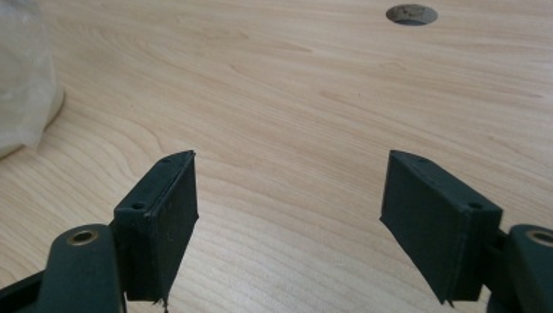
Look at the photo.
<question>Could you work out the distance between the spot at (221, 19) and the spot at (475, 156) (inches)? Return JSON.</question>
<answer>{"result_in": 11.4}</answer>
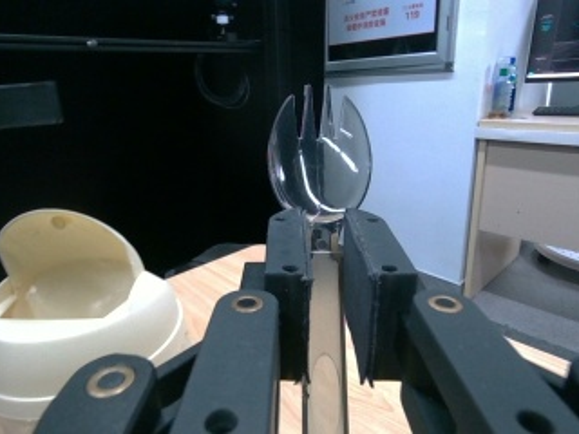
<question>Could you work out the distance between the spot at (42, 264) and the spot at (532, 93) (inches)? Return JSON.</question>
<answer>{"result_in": 73.7}</answer>
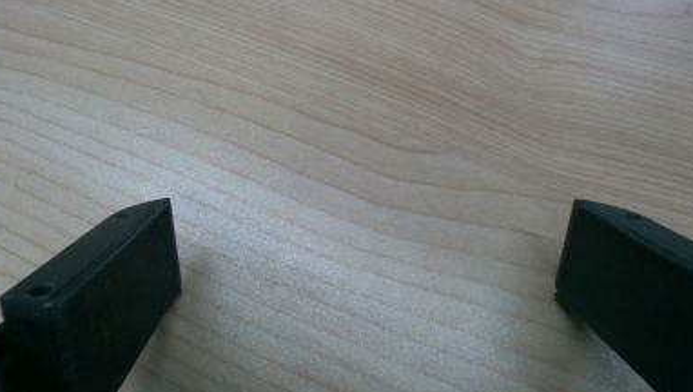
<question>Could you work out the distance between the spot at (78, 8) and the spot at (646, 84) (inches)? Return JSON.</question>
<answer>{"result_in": 7.6}</answer>
